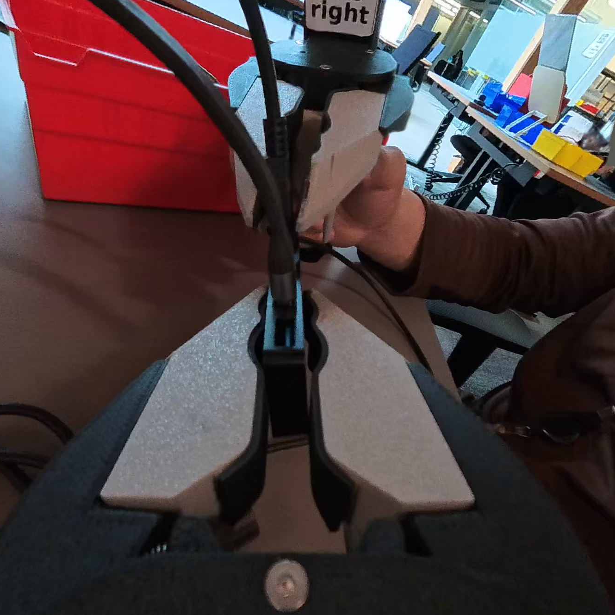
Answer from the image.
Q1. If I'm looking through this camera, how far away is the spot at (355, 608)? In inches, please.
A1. 1.8 in

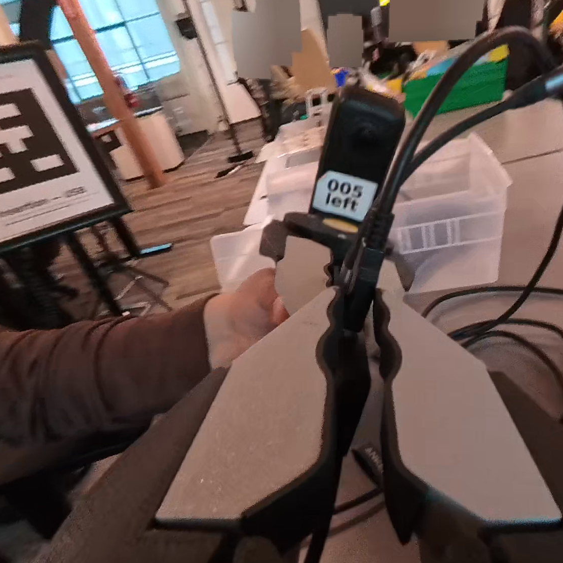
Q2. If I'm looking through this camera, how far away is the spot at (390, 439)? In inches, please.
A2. 2.8 in

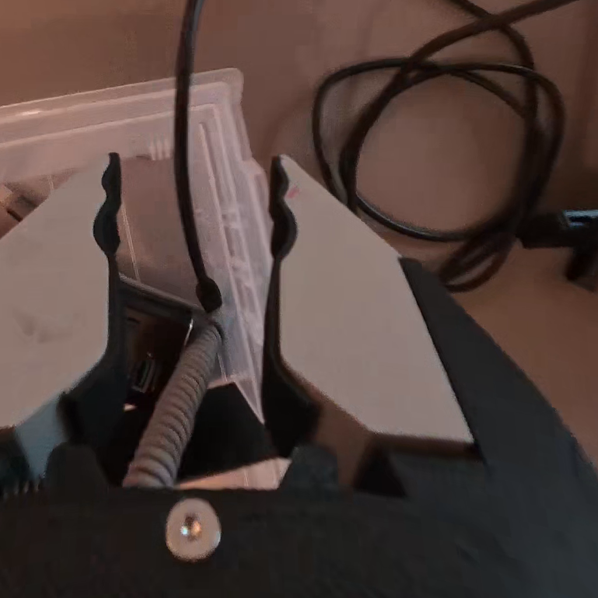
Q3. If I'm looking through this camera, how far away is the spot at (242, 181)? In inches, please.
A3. 6.4 in

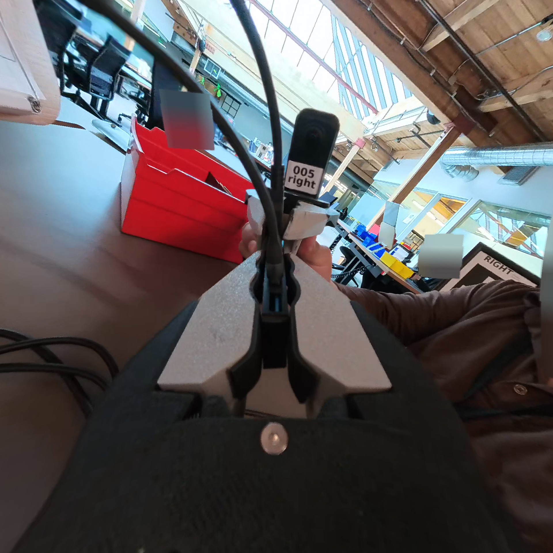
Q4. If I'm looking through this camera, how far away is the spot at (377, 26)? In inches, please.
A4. 124.6 in

